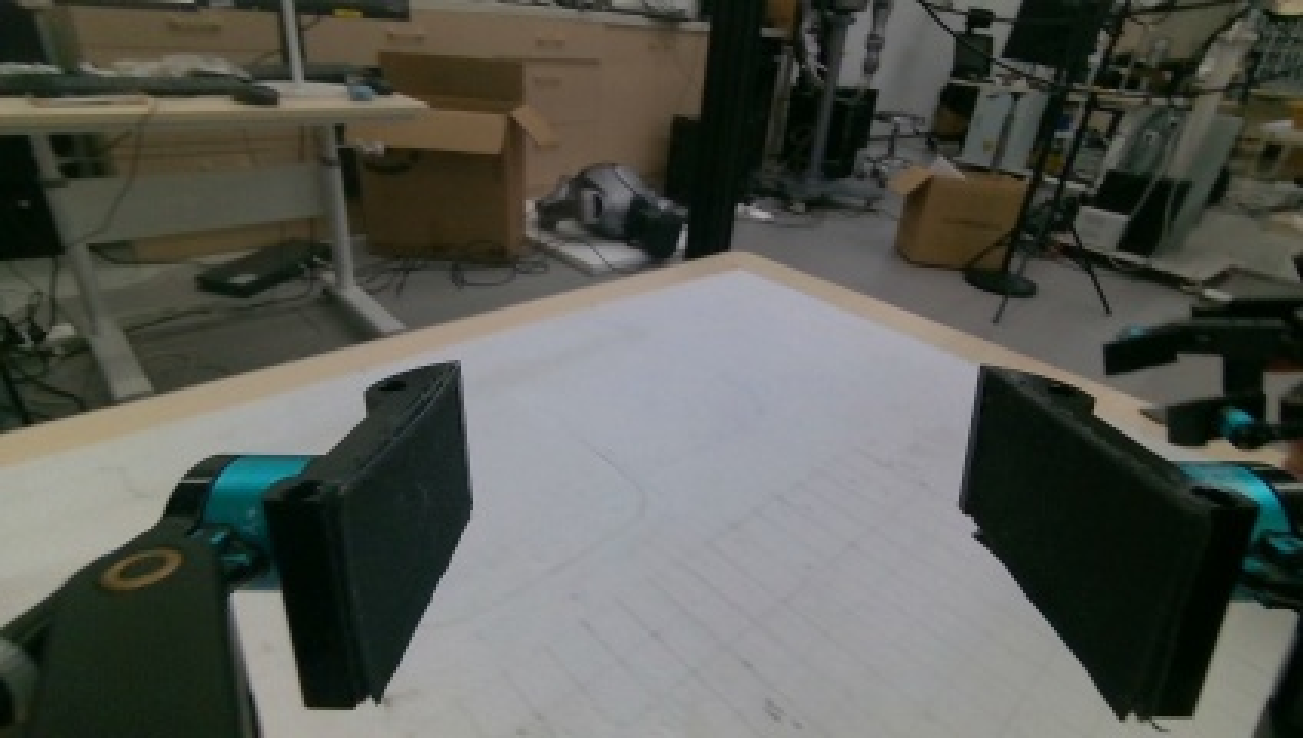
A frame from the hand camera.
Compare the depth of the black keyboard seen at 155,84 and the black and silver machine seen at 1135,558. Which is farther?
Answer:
The black keyboard.
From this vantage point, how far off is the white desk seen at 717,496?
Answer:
Approx. 369 mm.
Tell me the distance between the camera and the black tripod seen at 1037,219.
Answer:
Approx. 2810 mm.
